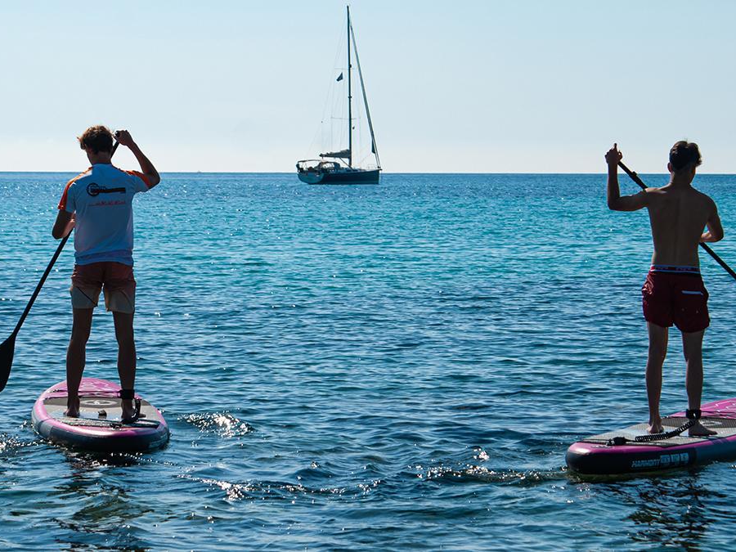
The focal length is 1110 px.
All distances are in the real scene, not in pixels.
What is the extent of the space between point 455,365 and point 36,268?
20014 mm

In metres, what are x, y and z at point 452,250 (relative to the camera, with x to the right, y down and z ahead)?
(2.99, -0.89, 39.26)

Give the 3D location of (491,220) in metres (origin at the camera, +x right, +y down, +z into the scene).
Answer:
(7.44, -3.36, 67.29)

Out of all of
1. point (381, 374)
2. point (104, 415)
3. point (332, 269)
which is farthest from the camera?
point (332, 269)

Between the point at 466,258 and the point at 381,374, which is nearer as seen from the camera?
the point at 381,374

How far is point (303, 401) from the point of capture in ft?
40.2

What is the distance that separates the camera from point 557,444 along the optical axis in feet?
33.7

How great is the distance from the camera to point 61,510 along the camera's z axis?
8238 millimetres

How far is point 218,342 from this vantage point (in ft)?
54.8

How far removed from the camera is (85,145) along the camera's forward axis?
9.58 meters

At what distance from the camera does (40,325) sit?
1845 cm

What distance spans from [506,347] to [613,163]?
777 cm

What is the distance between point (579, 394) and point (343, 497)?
4.80 metres

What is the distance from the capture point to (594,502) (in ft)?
27.9

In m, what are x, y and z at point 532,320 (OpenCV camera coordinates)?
(2.86, 0.78, 19.30)

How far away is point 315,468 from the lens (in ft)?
30.9

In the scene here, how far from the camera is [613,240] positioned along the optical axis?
46.7 metres

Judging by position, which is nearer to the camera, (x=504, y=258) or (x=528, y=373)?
(x=528, y=373)

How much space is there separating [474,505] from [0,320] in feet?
42.7

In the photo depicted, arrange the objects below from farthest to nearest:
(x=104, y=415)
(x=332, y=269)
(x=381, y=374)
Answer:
(x=332, y=269), (x=381, y=374), (x=104, y=415)

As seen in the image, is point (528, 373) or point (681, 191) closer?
point (681, 191)

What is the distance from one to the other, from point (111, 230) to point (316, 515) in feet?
10.1

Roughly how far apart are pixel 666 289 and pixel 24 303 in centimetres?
1593
